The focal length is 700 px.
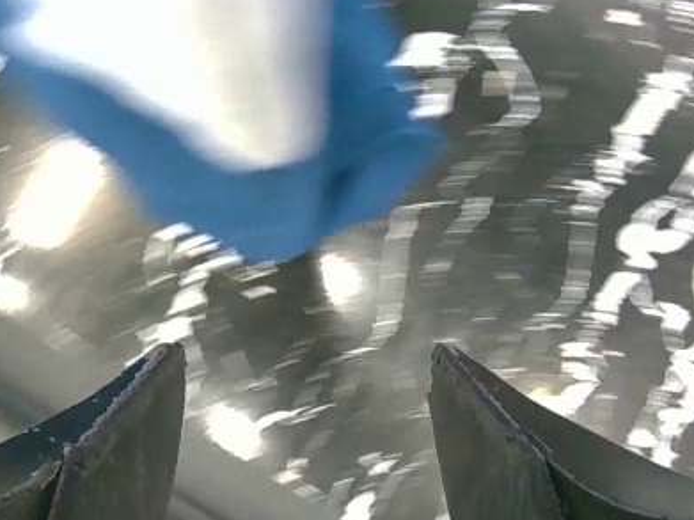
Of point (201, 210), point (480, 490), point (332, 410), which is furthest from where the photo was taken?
point (332, 410)

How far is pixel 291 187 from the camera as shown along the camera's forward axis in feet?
0.950

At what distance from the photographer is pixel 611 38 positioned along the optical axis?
1.048 ft

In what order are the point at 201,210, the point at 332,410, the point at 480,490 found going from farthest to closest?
the point at 332,410
the point at 201,210
the point at 480,490

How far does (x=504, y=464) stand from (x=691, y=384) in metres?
0.277

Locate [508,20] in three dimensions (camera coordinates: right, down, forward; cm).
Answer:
(7.1, -10.6, 31.3)

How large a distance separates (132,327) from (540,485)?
9.70 inches

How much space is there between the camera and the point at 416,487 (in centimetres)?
31.6

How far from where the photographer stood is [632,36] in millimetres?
321

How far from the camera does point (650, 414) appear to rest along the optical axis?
0.328m

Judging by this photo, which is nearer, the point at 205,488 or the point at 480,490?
the point at 480,490

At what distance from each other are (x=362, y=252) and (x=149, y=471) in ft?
0.658

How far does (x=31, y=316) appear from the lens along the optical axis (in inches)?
11.52

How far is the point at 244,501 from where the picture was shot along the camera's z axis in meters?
0.307

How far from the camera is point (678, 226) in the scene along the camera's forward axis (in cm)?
32.7

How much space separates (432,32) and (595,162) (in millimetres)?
94

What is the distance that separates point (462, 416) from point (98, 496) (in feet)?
0.198

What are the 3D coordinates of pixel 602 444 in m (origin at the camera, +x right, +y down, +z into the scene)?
(0.034, 0.024, 0.093)

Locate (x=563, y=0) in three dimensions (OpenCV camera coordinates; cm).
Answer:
(9.6, -11.6, 31.6)

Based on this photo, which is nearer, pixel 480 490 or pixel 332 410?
pixel 480 490

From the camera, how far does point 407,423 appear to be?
0.314 meters

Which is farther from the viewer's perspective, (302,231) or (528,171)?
(528,171)

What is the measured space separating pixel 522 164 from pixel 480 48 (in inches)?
2.14
